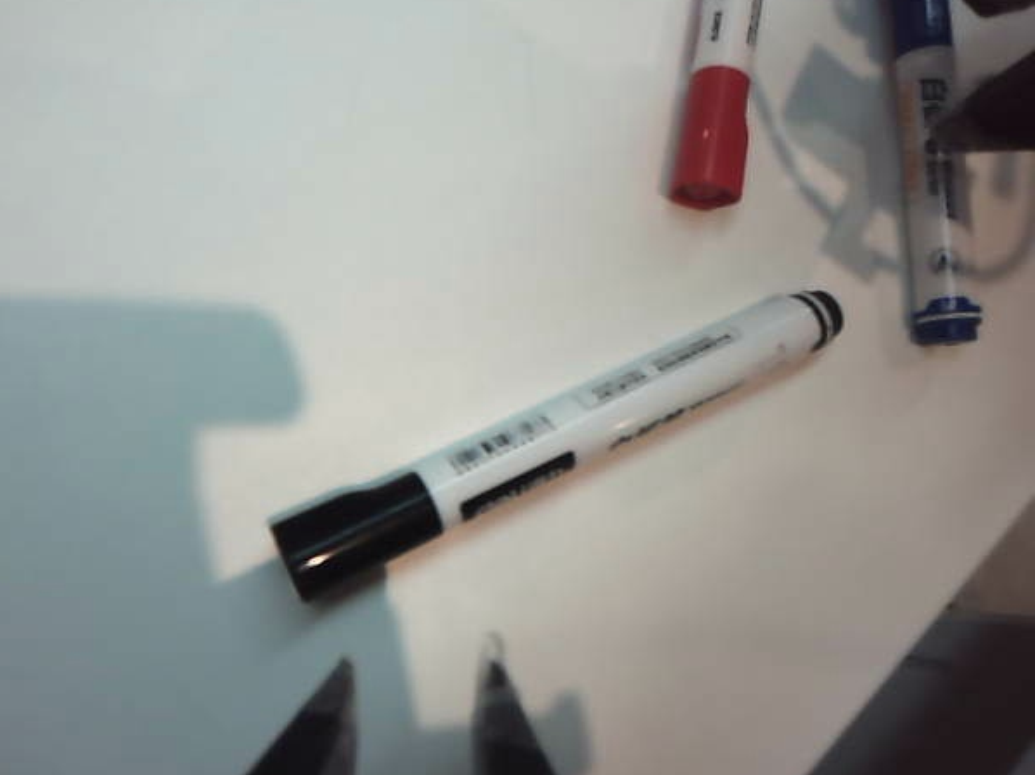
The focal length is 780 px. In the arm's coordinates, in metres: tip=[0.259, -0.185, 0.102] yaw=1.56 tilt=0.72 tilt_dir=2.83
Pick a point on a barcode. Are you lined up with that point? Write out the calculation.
Barcode: pixel (525, 431)
Going straight down, the gripper lands at: (363, 616)
Error right in the image ≈ 0.032 m
Error up in the image ≈ 0.039 m
Image right, in the arm's axes = (cos(yaw), sin(yaw)) = (cos(1.56), sin(1.56)) = (0.011, 1.000)
Image up, in the arm's axes = (-sin(yaw), cos(yaw)) = (-1.000, 0.011)
Move = error right × image right + error up × image up = 0.032 × (0.011, 1.000) + 0.039 × (-1.000, 0.011) = (-0.039, 0.032) m
Target = tip + move = (0.259, -0.185) + (-0.039, 0.032) = (0.220, -0.153) m
Length of the move = √((-0.039)² + 0.032²) = 0.050 m
Lined up (within 0.02 m)? 0.050 ≥ 0.02, so no
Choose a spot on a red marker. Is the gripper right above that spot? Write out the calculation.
Red marker: pixel (710, 168)
Going straight down, the gripper lands at: (363, 616)
Error right in the image ≈ 0.075 m
Error up in the image ≈ 0.104 m
Image right, in the arm's axes = (cos(yaw), sin(yaw)) = (cos(1.56), sin(1.56)) = (0.011, 1.000)
Image up, in the arm's axes = (-sin(yaw), cos(yaw)) = (-1.000, 0.011)
Move = error right × image right + error up × image up = 0.075 × (0.011, 1.000) + 0.104 × (-1.000, 0.011) = (-0.103, 0.076) m
Target = tip + move = (0.259, -0.185) + (-0.103, 0.076) = (0.156, -0.109) m
Length of the move = √((-0.103)² + 0.076²) = 0.128 m
Lined up (within 0.02 m)? 0.128 ≥ 0.02, so no
